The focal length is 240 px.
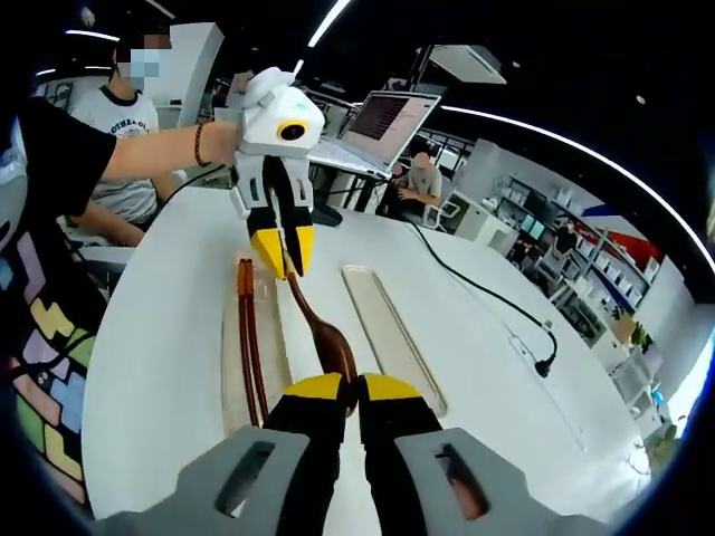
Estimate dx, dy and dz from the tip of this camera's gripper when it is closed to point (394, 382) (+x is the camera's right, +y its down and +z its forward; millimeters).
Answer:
(7, -4, -32)

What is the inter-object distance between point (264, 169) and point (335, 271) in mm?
176

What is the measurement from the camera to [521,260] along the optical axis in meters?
3.221

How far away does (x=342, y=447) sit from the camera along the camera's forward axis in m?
0.140

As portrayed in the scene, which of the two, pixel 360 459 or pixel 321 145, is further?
pixel 321 145

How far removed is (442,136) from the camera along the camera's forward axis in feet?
15.738

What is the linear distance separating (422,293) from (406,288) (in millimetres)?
33

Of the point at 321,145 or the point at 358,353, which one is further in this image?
the point at 321,145

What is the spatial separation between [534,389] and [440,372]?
0.204 meters

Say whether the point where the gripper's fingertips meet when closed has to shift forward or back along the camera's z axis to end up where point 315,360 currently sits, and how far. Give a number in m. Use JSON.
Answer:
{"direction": "forward", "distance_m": 0.076}

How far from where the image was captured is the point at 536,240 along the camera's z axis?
290.3cm

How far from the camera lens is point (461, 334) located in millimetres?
320

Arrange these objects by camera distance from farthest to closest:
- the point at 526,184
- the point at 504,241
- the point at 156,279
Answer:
the point at 526,184, the point at 504,241, the point at 156,279

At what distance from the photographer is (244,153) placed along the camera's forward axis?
191 mm

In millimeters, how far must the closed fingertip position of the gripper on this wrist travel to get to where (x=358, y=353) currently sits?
107

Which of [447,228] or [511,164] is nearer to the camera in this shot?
[447,228]

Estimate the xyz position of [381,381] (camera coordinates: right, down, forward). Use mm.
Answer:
(12, 52, 98)

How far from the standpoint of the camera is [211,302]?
0.676 feet

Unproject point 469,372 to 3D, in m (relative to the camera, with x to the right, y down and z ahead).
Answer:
(0.147, 0.135, 0.255)

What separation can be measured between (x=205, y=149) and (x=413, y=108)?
49.2 cm

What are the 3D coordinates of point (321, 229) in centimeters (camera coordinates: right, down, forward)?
(-6.3, -7.0, 43.4)

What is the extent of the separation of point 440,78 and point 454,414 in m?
4.206

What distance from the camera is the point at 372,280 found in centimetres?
35.3

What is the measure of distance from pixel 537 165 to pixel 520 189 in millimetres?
718

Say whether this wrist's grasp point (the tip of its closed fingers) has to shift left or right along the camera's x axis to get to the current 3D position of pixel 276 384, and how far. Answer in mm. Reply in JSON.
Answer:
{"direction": "left", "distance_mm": 75}

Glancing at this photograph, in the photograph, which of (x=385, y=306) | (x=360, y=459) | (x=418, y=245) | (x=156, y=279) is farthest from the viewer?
(x=418, y=245)

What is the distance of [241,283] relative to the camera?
9.30 inches
